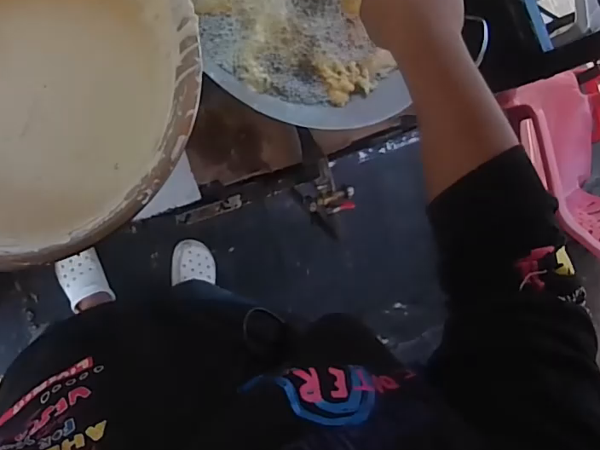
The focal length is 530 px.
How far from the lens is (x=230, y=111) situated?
31.69 inches

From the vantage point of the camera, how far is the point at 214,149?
2.645 feet

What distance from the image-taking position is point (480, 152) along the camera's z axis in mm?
388

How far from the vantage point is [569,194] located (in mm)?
1637

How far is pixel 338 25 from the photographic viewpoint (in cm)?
67.8

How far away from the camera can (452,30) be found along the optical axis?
15.89 inches

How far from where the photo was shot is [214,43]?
610mm

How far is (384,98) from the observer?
70.9 cm

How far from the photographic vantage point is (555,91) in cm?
166.8
